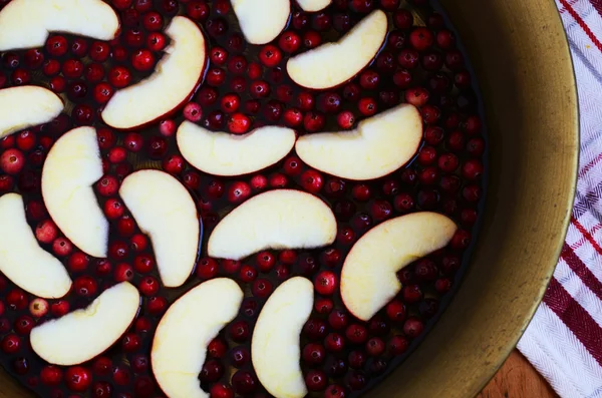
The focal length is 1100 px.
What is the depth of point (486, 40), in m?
0.585
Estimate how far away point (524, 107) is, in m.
0.558
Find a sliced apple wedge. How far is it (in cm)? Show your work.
Position in the image: (76, 189)
Edges: (68, 131), (85, 252)
Span in the image = √((85 − 68)² + (252 − 131)²) = 122 px
True span ≈ 6.6 cm
Distance = focal length × true span ÷ span in the image = 1100 × 6.6 ÷ 122 = 59.5 cm
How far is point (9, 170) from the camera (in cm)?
60.2
